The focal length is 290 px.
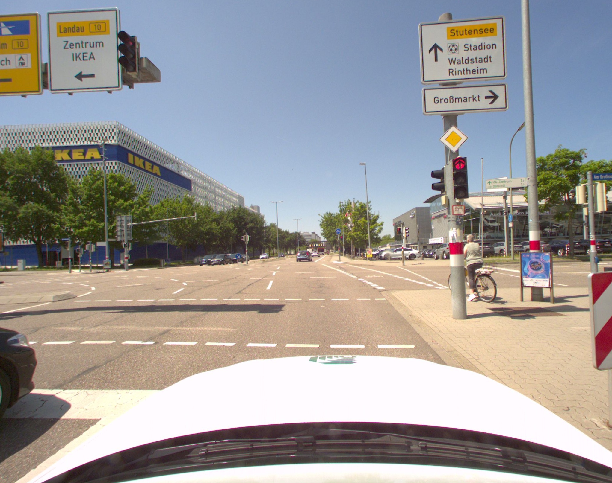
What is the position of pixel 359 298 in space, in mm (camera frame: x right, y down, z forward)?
(1621, 1666, 8414)

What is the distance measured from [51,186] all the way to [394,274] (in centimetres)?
5601

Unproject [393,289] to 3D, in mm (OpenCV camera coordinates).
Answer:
(3146, 1678, 10018)

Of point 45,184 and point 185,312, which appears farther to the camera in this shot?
point 45,184

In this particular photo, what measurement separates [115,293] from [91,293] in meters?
1.27

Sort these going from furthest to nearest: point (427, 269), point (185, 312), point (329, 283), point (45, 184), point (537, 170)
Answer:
1. point (45, 184)
2. point (537, 170)
3. point (427, 269)
4. point (329, 283)
5. point (185, 312)

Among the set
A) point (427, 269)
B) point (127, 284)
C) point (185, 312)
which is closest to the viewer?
point (185, 312)

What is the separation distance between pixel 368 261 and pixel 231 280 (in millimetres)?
16934

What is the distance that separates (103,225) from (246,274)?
37439 mm

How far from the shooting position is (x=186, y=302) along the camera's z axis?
8.67 meters

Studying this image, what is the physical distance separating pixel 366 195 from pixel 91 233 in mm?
40550

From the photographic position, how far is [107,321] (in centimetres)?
664

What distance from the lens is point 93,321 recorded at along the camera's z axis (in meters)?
6.69

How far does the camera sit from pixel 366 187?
29945mm

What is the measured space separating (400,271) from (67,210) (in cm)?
5046

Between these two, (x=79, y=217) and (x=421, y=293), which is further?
(x=79, y=217)

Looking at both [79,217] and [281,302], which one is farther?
[79,217]

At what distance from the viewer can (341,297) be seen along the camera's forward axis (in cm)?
862

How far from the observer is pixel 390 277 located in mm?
13707

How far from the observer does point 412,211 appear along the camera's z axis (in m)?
76.8

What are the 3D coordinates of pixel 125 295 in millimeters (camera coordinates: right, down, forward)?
(-6292, 1890, 10795)

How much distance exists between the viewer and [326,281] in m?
12.9

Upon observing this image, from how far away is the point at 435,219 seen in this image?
193 ft
